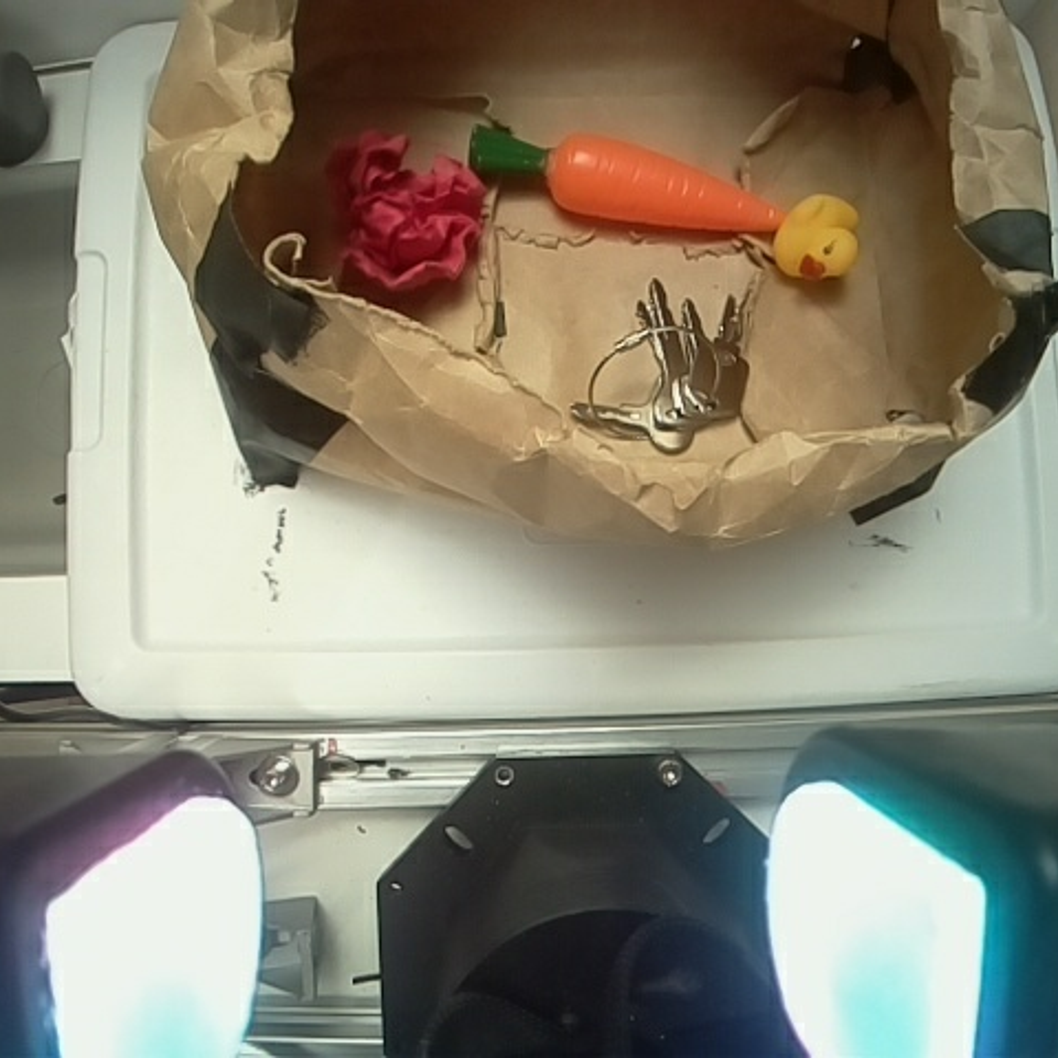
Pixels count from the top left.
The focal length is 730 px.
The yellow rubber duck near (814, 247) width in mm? 28 millimetres
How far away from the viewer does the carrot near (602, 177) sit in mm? 267 millimetres
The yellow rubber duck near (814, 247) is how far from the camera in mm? 260 millimetres
